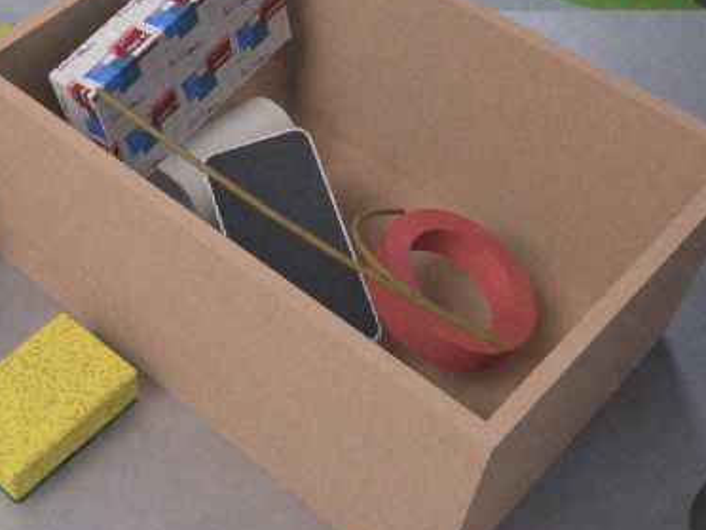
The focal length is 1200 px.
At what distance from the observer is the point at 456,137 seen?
833mm

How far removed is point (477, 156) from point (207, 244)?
0.271 m

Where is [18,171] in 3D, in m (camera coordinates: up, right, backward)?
(0.058, -0.205, -0.716)

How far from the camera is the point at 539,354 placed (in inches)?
31.81

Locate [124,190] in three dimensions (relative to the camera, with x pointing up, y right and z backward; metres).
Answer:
(0.041, -0.124, -0.642)

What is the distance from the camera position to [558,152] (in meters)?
0.783

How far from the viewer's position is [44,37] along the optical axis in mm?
722

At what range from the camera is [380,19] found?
0.812 m

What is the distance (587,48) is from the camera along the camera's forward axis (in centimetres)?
101.2

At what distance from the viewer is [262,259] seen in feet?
2.481

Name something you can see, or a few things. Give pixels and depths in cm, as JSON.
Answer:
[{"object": "box", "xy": [179, 46], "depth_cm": 74.5}, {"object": "sponge", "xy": [40, 407], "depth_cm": 69.9}]

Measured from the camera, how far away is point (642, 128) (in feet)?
2.398
